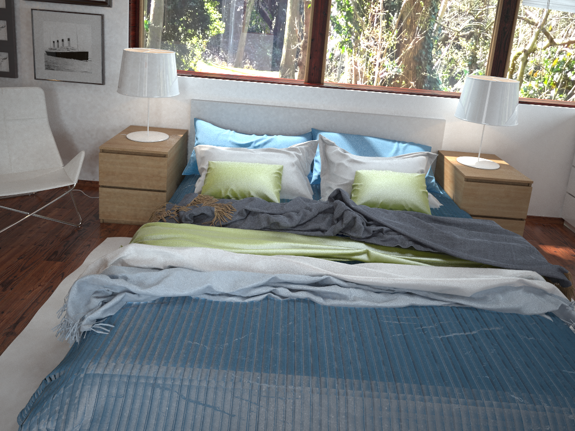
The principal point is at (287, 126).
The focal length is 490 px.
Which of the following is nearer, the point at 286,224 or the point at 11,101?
the point at 286,224

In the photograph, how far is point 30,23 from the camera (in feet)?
11.5

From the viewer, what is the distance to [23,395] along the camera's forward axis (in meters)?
1.72

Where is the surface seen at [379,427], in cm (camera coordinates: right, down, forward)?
(27, 89, 144)

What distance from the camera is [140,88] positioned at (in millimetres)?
3085

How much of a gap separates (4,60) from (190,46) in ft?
4.34

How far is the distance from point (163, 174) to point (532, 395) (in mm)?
2245

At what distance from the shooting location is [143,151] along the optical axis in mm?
3045

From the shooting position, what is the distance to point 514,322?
192 centimetres

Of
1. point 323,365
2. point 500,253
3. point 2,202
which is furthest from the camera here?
point 2,202

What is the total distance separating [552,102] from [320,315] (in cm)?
272

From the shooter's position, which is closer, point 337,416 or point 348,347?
point 337,416

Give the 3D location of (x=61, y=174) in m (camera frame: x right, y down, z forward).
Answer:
(-1.43, 0.30, 3.10)

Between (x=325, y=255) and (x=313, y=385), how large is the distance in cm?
73

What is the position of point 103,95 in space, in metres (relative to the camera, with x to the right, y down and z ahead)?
(-1.36, -0.23, 3.61)

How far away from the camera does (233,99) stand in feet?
11.8

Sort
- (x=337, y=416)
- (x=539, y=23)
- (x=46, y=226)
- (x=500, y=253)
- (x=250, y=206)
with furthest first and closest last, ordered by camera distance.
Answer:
(x=539, y=23), (x=46, y=226), (x=250, y=206), (x=500, y=253), (x=337, y=416)

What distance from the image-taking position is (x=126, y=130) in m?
3.47

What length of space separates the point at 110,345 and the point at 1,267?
132 centimetres

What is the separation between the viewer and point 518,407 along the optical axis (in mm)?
1503

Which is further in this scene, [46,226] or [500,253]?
[46,226]

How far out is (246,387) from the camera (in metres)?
1.49

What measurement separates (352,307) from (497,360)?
536mm
